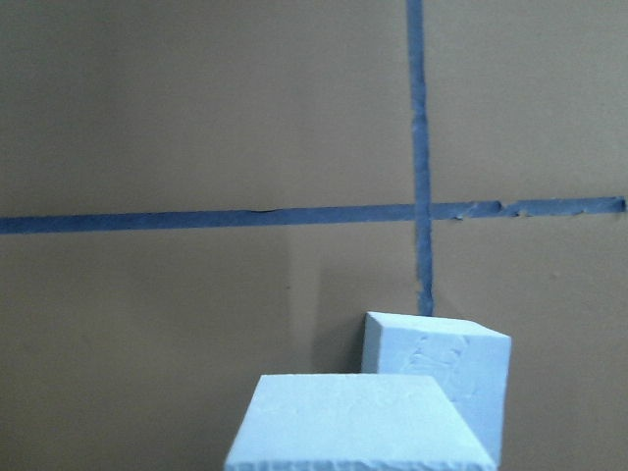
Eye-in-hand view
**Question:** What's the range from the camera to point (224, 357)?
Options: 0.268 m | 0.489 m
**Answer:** 0.268 m

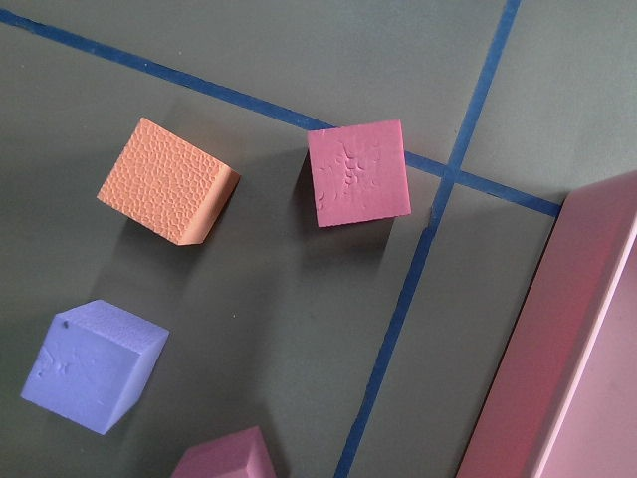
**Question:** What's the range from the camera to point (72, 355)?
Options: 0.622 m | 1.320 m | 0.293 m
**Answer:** 0.293 m

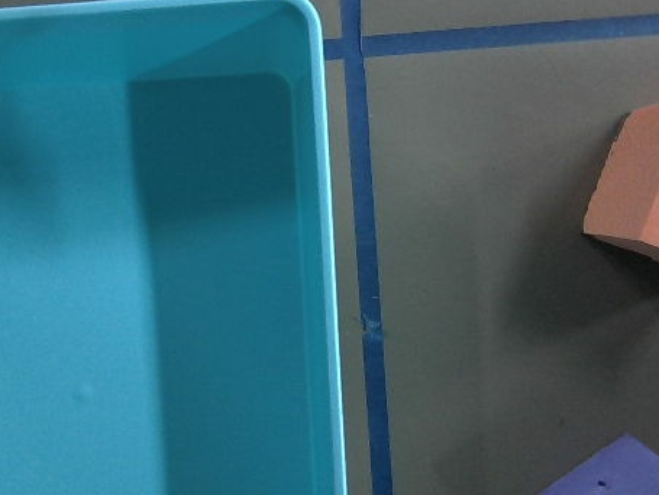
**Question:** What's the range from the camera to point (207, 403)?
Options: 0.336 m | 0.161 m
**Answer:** 0.336 m

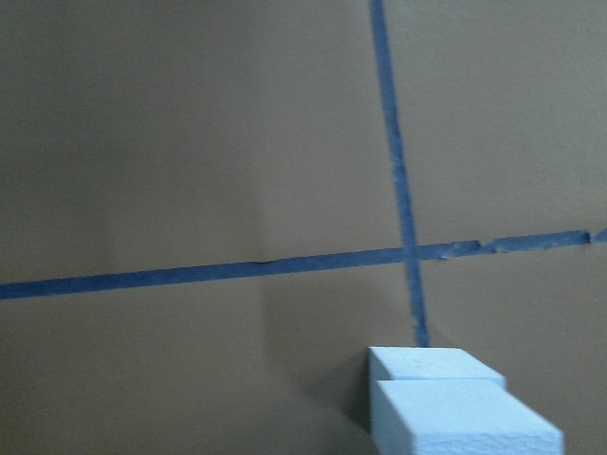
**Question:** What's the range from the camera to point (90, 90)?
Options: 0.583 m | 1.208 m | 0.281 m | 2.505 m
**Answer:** 0.281 m

